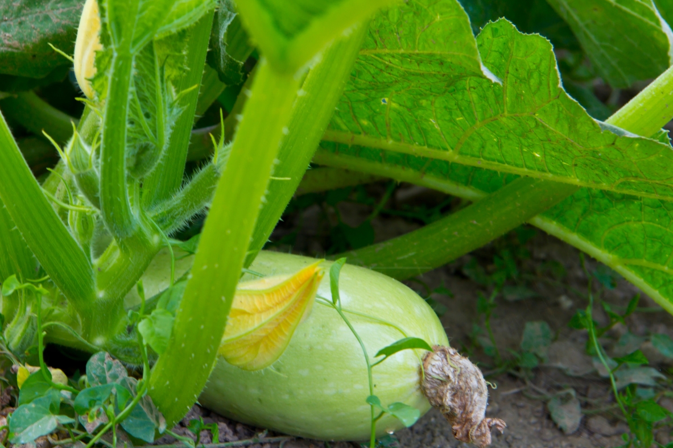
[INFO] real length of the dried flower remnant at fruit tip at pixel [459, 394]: 5.5 cm
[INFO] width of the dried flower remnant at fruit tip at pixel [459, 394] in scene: 2.7 cm
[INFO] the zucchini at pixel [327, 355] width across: 9.0 cm
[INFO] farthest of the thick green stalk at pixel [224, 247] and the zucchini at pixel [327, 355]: the zucchini
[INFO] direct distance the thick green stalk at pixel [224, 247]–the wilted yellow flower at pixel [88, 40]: 14.0 cm
